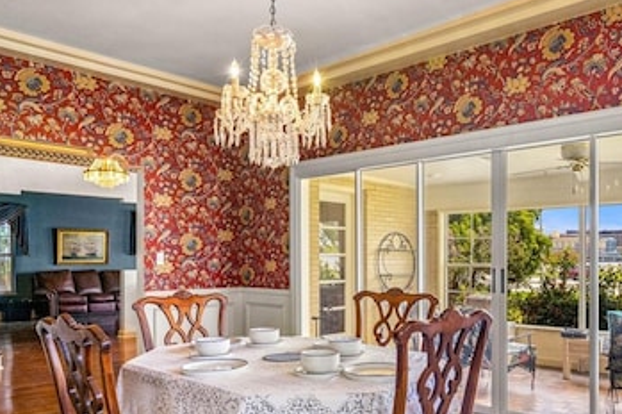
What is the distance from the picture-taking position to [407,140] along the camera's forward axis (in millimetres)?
4532

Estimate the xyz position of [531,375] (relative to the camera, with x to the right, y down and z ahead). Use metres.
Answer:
(1.67, 1.27, 3.86)

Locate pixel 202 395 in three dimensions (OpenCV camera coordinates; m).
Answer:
(-0.37, 0.66, 1.94)

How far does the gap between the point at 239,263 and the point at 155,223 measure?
97 centimetres

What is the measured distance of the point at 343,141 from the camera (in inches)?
198

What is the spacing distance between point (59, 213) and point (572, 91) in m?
11.1

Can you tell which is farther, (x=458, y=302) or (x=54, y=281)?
(x=54, y=281)

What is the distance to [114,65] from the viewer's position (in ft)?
16.5

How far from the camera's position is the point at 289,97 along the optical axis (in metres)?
2.79

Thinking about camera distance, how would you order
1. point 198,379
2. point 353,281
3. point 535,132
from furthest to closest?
point 353,281, point 535,132, point 198,379

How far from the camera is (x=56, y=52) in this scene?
475 centimetres

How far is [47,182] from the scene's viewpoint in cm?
1108

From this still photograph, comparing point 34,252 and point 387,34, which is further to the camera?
point 34,252

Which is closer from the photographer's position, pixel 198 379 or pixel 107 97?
pixel 198 379

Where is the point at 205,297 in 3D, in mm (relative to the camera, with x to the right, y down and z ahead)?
(-599, 537, 3292)

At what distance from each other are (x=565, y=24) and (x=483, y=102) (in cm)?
74

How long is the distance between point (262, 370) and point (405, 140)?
284 cm

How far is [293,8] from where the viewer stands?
391cm

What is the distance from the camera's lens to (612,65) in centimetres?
336

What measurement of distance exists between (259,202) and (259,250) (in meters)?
0.50

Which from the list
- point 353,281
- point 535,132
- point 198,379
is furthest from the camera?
point 353,281

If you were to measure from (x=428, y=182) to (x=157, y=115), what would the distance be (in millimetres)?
2724

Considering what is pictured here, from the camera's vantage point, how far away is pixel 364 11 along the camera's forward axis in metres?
3.90
